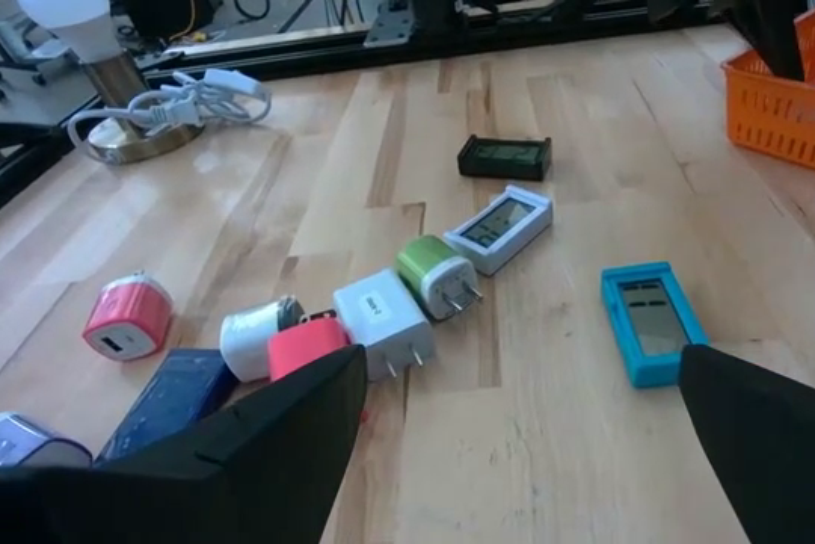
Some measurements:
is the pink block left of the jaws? Yes.
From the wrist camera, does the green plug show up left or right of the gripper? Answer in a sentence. To grasp the green plug, the jaws have to slide left.
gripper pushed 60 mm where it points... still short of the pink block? Yes.
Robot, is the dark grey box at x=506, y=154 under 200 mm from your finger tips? No.
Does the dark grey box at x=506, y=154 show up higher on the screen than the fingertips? Yes.
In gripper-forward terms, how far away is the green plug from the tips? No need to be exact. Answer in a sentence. Looking down the gripper's axis, the fingertips are behind the green plug by 126 mm.
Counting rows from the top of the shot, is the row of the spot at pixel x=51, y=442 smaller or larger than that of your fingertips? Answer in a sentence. The row number is larger for the spot at pixel x=51, y=442.
